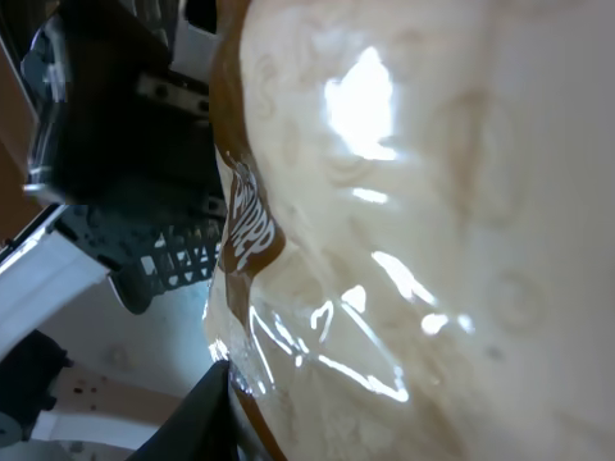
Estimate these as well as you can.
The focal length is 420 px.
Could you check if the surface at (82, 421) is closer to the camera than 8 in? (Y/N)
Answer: N
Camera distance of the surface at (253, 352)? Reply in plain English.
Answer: Along the camera's viewing axis, the surface at (253, 352) is 3.0 in out.
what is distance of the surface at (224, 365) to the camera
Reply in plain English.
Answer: Along the camera's viewing axis, the surface at (224, 365) is 3.4 in out.
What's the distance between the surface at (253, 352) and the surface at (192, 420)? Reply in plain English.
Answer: The surface at (253, 352) and the surface at (192, 420) are 0.6 in apart.
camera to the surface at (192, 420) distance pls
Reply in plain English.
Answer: The range from the camera to the surface at (192, 420) is 2.6 in.
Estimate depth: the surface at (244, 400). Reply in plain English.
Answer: The surface at (244, 400) sits 3.1 in from the camera.
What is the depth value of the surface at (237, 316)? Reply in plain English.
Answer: Along the camera's viewing axis, the surface at (237, 316) is 3.2 in out.
